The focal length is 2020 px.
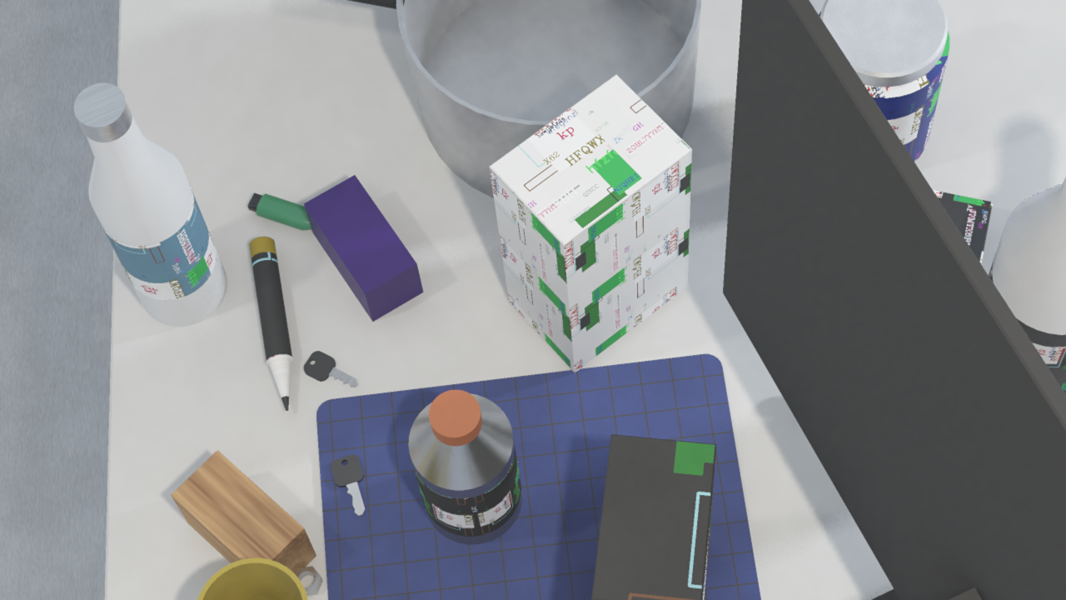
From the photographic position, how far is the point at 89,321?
220.2 centimetres

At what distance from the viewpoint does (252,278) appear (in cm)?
136.6

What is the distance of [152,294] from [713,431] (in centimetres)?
37.4

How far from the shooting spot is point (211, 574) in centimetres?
127.2

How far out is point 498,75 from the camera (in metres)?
1.423

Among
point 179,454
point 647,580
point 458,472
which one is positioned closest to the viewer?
point 647,580

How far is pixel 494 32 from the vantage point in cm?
144.0

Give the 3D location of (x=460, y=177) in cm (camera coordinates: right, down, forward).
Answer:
(-5.0, -8.4, 139.0)

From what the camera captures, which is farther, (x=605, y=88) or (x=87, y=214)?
(x=87, y=214)

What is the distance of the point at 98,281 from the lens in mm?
2224

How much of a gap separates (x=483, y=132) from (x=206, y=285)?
20.8 centimetres

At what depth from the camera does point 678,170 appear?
1192 millimetres

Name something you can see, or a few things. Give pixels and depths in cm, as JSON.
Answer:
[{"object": "nut", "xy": [310, 572], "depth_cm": 126.3}, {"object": "bottle", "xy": [466, 467], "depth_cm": 117.8}]

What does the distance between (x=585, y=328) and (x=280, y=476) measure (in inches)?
8.65

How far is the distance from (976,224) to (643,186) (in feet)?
0.891

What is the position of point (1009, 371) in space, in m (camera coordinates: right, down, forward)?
(0.188, 0.028, 0.793)

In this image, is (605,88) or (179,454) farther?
(179,454)

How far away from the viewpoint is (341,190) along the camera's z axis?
1.345 metres
